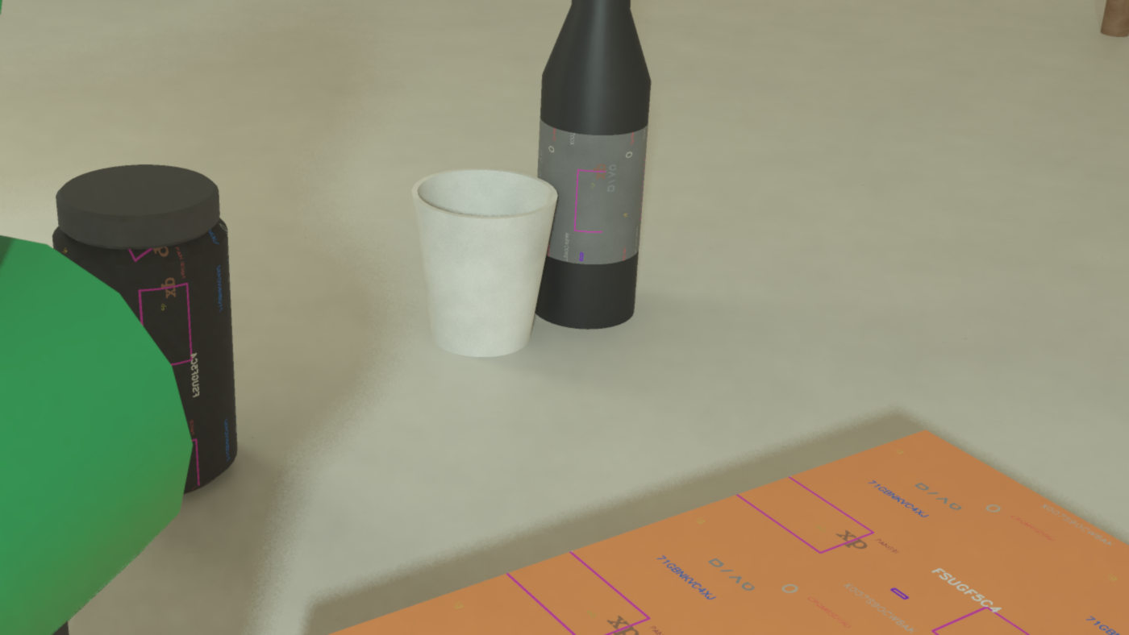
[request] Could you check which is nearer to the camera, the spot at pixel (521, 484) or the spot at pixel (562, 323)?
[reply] spot at pixel (521, 484)
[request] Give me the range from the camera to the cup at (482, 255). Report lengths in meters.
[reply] 0.805
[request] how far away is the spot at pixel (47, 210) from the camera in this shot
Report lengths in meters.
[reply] 1.004
